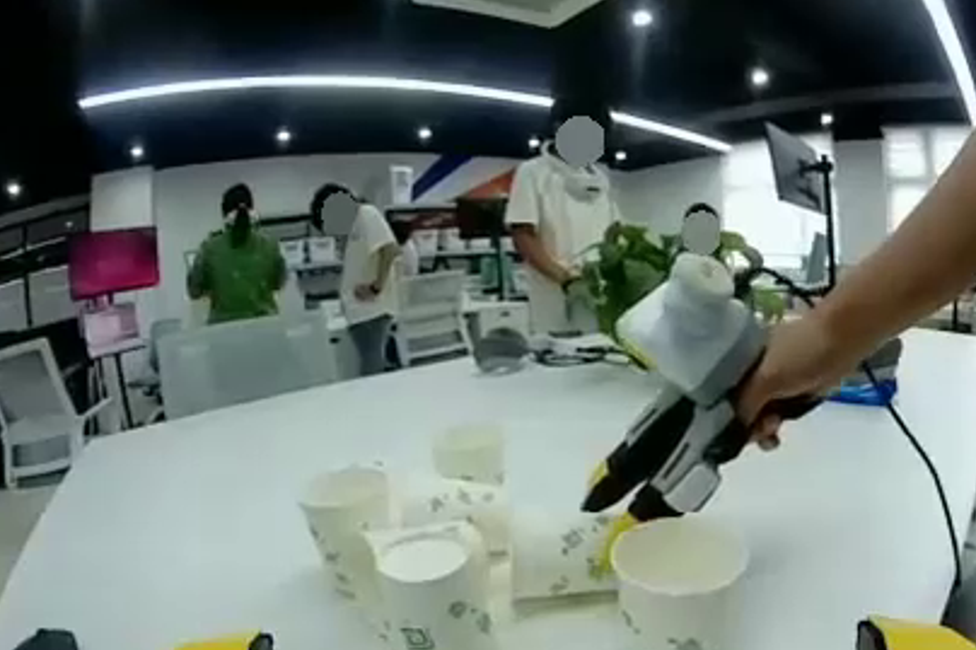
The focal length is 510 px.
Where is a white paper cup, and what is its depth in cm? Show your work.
Pixel: (467, 450)
Edges: (433, 454), (503, 454)
Apparent size = 503 − 433 = 70 px
True size ≈ 6.2 cm
Distance = focal length × true size / apparent size = 510 × 6.2 / 70 = 45.2 cm
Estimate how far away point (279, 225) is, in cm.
452.0
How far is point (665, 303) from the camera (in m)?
0.296
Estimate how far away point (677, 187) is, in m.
6.247
